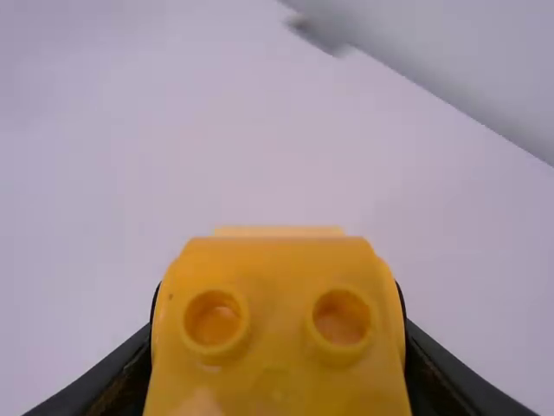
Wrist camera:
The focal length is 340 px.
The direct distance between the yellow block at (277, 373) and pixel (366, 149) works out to 10.3 in.
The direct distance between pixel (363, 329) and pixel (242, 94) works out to 10.9 in.
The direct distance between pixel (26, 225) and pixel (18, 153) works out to 2.5 in.
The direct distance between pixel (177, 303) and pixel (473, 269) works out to 10.0 in.
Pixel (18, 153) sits 10.0 in from the camera.
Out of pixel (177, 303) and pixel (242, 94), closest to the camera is pixel (177, 303).
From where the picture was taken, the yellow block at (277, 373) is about 2.5 in away.
